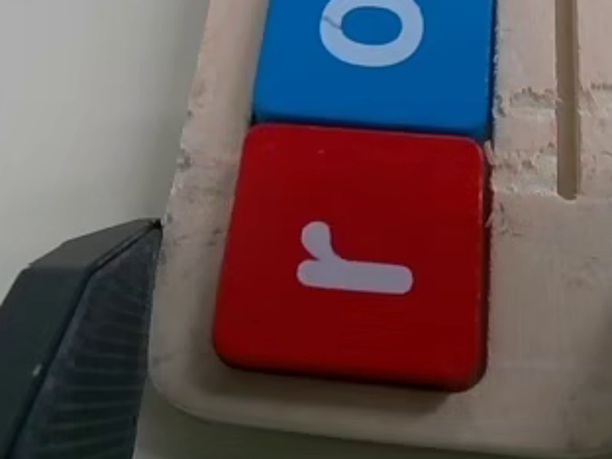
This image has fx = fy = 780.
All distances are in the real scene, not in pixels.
Please give distance of point [220, 195] from point [112, 240]. No need to be exact.
about 2 cm

Check whether the distance from the camera to point [385, 426] is below 20 cm. Write 1 for yes and 0 for no.
1

Estimate depth: point [112, 240]. No need to be exact.
about 9 cm

What's the range from the camera to point [44, 261]? No need to be exact.
about 8 cm

